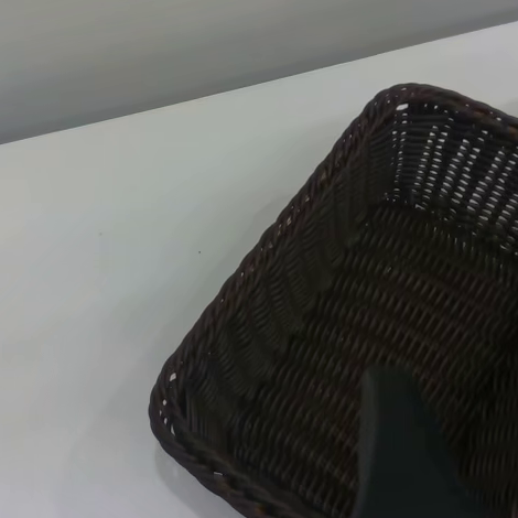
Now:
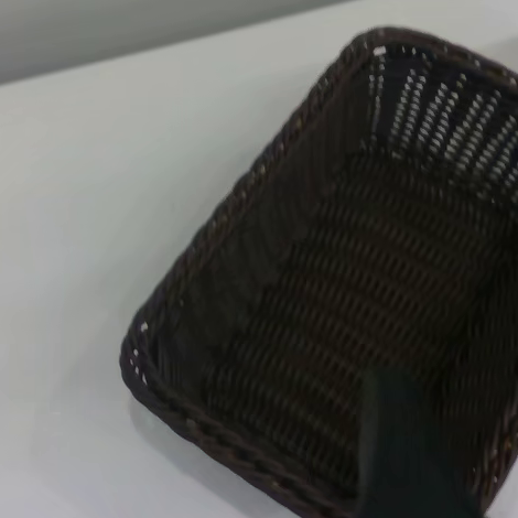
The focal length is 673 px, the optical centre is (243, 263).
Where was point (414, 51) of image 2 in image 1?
[437, 107]
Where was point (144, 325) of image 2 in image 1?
[173, 375]
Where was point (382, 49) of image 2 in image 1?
[405, 105]
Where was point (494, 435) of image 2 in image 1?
out of view
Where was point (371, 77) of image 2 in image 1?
[395, 132]
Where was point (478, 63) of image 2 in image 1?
[500, 119]
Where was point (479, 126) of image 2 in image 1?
[502, 180]
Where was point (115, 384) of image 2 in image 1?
[142, 430]
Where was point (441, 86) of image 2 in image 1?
[463, 141]
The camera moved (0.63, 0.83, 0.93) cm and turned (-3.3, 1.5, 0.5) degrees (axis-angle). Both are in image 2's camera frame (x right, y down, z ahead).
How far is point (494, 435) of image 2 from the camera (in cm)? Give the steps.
Match in image 1: out of view, so can't triangulate
Depth by eye: about 36.1 cm
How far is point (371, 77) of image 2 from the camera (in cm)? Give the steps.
Match in image 1: (395, 132)
Lens distortion: small
Without the rotation = (395, 132) rotated by (3.3, -1.5, -0.5) degrees = (377, 91)
Shift in y = 91 - 77 = 14 px
Pixels from centre = 91 - 263 = -172 px
Depth = (focal length * move down - pixels from centre * move ahead) / shift = (673 * 0.83 - (-172) * 0.93) / 14 = (558.59 - (-159.96)) / 14 = 718.55 / 14 = 51.3 cm
